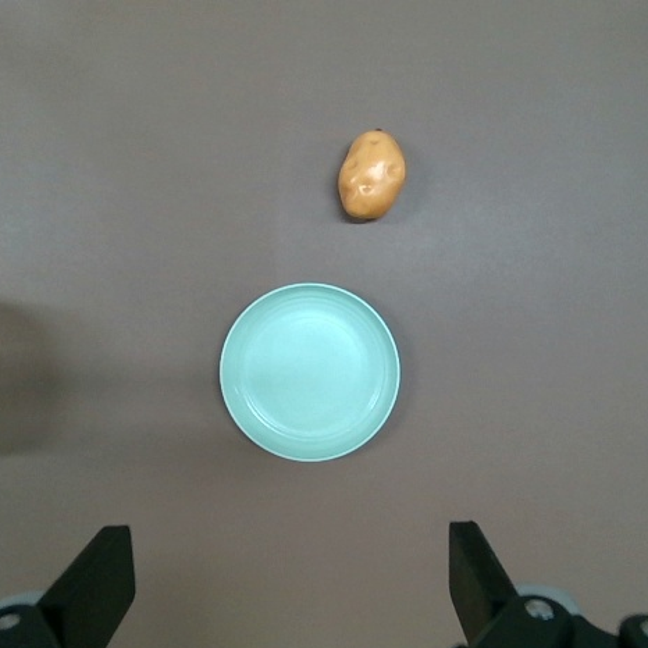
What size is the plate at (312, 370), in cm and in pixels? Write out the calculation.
Physical span ≈ 19.9 cm
Edges: (220, 372), (401, 372)
Apparent span = 401 - 220 = 181 px
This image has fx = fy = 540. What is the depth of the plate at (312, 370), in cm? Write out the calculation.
Distance from the camera = focal length * physical span / apparent span = 540 * 19.9 / 181 = 59.4 cm
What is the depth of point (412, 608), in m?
0.633
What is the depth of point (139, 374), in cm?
61.7
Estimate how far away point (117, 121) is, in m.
0.595
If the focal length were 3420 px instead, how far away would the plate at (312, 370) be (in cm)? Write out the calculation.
Distance from the camera = focal length * physical span / apparent span = 3420 * 19.9 / 181 = 376.0 cm
